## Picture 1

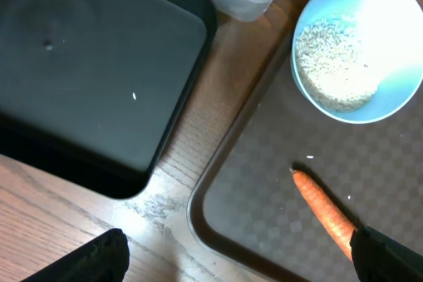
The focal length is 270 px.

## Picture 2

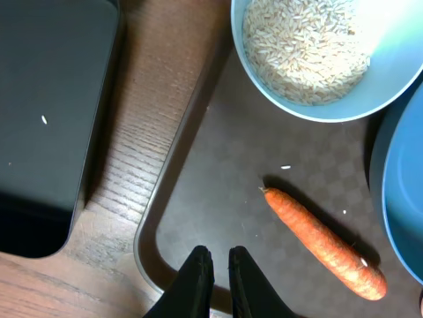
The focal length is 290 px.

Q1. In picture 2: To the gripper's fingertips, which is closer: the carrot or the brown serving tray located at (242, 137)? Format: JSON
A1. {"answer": "brown serving tray"}

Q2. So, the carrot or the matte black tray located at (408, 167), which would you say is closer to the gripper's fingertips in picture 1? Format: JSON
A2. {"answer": "carrot"}

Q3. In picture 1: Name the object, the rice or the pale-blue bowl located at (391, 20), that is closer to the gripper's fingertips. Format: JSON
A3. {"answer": "rice"}

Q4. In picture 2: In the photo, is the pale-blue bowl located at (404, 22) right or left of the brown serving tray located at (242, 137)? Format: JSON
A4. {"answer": "right"}

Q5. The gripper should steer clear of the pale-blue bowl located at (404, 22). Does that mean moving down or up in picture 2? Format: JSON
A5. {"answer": "down"}

